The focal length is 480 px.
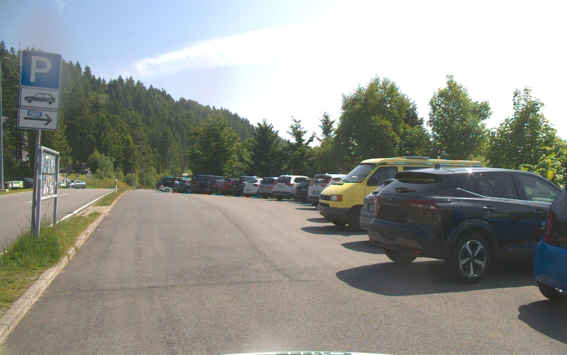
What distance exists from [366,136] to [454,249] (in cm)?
2789

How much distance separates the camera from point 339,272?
23.8 ft

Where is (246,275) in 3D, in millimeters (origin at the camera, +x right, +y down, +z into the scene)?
(-617, 1428, 7100)

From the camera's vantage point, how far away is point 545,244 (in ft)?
18.6

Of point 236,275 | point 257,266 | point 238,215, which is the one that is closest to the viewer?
point 236,275

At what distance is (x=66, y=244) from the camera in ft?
29.4

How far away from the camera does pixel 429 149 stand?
111 feet

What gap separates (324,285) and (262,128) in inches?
1869

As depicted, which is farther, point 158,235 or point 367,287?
point 158,235

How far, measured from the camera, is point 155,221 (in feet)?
50.2

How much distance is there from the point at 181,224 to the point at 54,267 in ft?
23.3

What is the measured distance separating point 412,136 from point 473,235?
96.5 feet

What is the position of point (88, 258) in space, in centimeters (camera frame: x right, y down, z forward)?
(-362, 145, 866)

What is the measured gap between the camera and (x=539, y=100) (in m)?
19.0

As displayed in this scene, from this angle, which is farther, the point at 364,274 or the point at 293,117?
the point at 293,117

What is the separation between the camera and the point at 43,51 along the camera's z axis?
25.5 feet

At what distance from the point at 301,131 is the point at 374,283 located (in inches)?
1860

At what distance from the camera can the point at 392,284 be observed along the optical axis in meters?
6.71

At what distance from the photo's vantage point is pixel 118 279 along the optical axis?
6876mm

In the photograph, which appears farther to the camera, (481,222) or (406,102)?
(406,102)

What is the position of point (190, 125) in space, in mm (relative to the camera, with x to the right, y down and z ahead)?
(-14187, -6766, 69017)

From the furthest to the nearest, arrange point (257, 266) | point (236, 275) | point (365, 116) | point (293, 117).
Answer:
point (293, 117) → point (365, 116) → point (257, 266) → point (236, 275)

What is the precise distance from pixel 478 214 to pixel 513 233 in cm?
69
